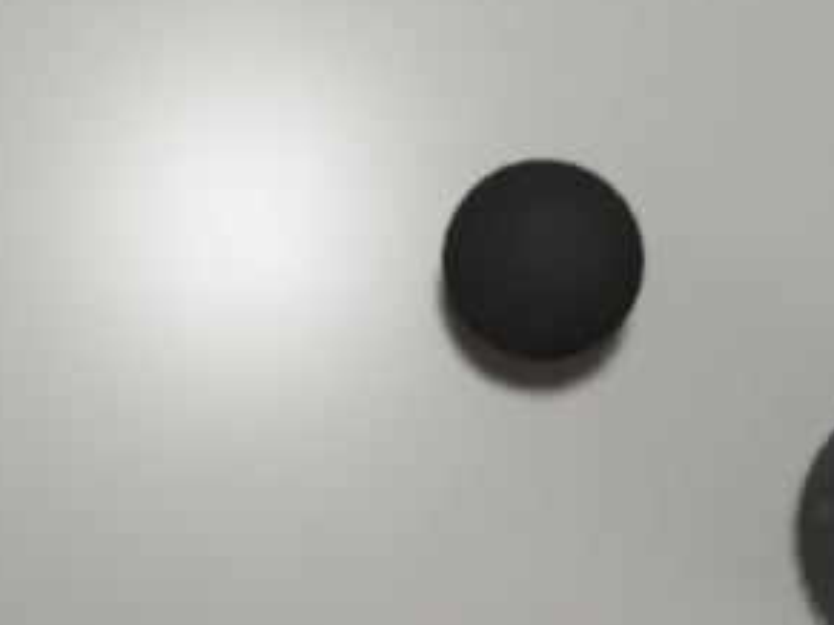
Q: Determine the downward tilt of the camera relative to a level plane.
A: Around 81°
